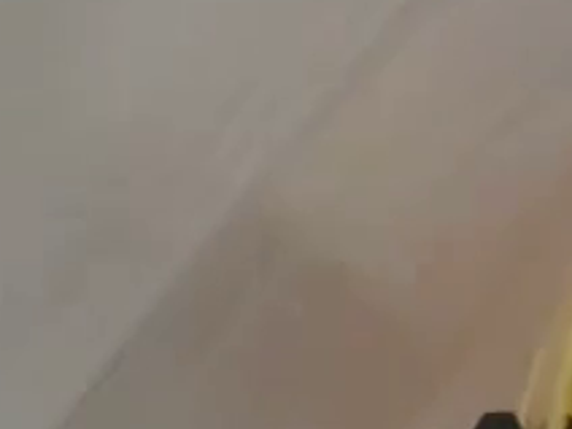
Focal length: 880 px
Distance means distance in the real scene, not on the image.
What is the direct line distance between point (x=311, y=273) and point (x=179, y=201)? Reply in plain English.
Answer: The segment joining point (x=311, y=273) and point (x=179, y=201) has a length of 29 millimeters.
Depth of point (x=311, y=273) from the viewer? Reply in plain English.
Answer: The z-distance from the camera to point (x=311, y=273) is 174 millimeters.
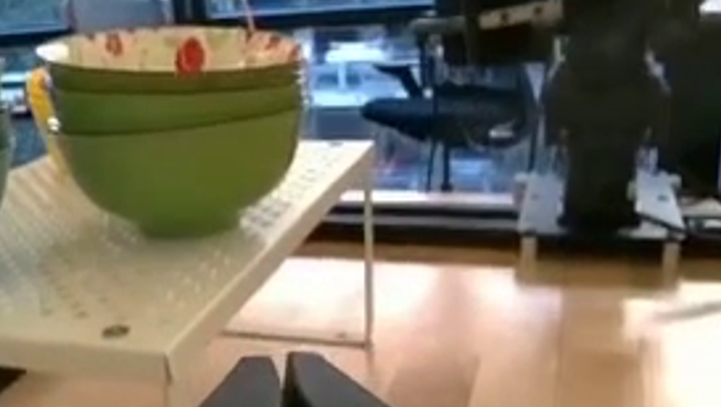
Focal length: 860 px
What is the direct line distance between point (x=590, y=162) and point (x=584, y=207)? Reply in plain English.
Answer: The segment joining point (x=590, y=162) and point (x=584, y=207) has a length of 46 millimeters.
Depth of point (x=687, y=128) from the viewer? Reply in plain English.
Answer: The z-distance from the camera to point (x=687, y=128) is 1092 millimeters.
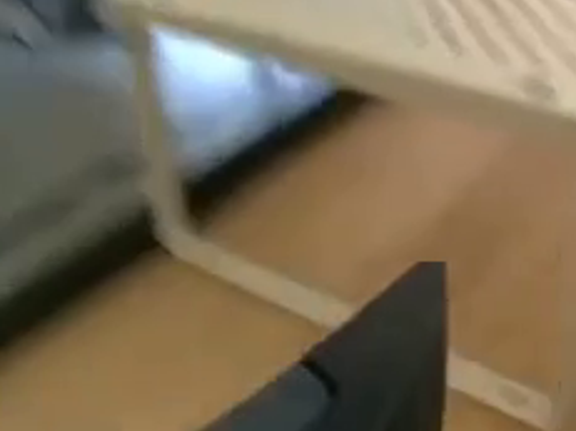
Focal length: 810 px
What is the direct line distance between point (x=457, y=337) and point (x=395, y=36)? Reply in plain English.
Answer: The segment joining point (x=457, y=337) and point (x=395, y=36) has a length of 147 millimeters.
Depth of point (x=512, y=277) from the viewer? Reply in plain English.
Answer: The z-distance from the camera to point (x=512, y=277) is 391 millimeters.
